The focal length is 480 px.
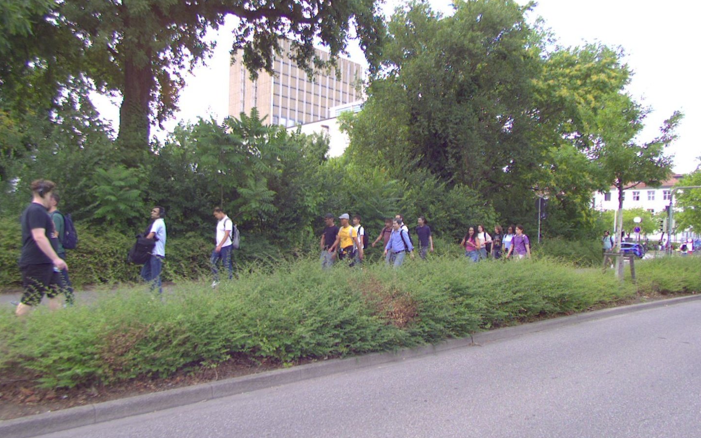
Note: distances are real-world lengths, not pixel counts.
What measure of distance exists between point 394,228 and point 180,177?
207 inches

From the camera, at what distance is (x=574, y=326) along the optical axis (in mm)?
8380

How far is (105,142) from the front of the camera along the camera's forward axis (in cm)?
1074

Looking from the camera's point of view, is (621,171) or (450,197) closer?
(621,171)

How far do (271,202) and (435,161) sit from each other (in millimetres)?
10099

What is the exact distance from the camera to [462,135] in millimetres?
18336

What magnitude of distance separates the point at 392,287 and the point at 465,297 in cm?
121

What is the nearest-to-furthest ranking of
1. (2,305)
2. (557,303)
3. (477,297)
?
(2,305)
(477,297)
(557,303)

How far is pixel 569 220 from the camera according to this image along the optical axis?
81.2 feet

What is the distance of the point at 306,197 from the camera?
13.0 meters

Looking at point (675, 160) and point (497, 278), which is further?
point (675, 160)

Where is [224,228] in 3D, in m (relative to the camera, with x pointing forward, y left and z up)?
(10.20, 2.68, -0.19)

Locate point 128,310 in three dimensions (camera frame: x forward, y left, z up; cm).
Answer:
(460, 217, -86)

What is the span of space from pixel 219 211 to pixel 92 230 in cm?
266

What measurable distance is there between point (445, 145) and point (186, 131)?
1221 centimetres

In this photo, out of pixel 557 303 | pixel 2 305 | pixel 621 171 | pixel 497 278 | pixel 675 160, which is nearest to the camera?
pixel 2 305

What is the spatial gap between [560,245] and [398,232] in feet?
44.0

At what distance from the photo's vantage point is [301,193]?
13950mm

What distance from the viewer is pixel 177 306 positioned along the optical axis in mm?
4674

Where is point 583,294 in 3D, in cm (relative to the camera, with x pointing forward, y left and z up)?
(957, -449, -142)

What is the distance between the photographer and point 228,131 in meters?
11.3

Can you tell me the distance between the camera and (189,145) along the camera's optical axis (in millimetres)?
12435

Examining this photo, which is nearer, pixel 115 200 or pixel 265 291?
pixel 265 291
